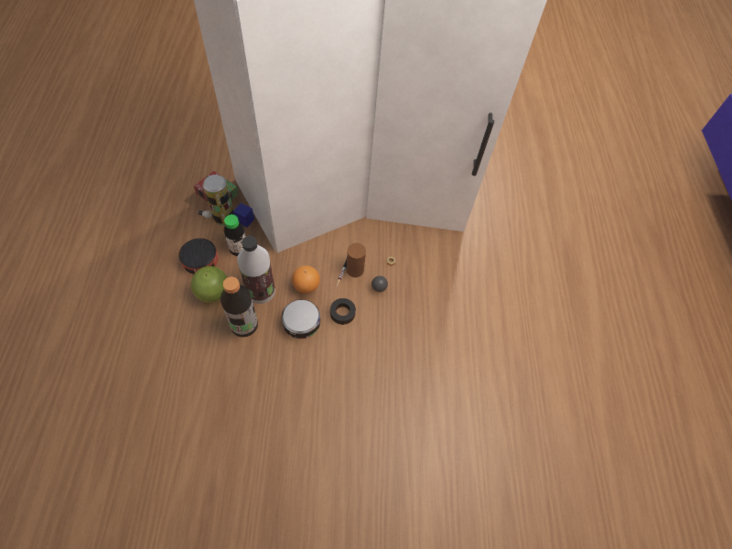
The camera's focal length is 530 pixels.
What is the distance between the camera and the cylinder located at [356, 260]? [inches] 47.0 in
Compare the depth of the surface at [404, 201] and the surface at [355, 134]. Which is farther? The surface at [404, 201]
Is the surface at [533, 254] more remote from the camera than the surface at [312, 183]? Yep
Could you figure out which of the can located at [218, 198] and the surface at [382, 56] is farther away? The can located at [218, 198]
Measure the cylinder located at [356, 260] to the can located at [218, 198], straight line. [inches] 13.9 in
